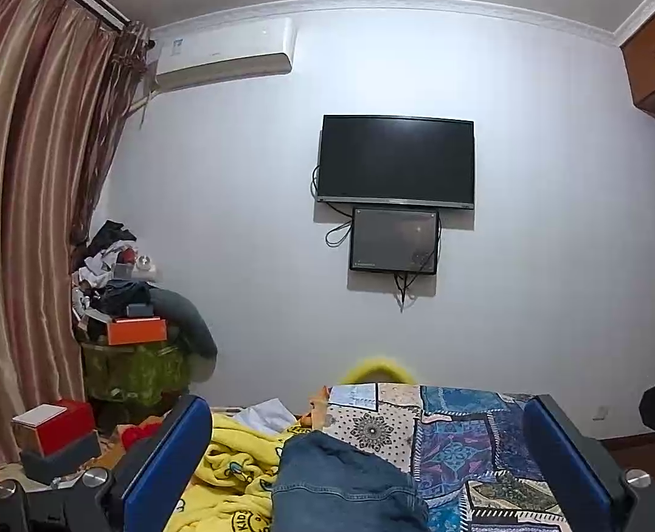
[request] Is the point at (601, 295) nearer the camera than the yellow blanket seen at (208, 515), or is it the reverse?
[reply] Looks like the yellow blanket seen at (208, 515).
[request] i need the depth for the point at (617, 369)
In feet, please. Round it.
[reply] The depth is 5 ft.
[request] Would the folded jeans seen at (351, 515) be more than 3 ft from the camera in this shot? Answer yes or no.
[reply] No.
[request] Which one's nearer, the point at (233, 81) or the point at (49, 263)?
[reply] The point at (49, 263) is closer.
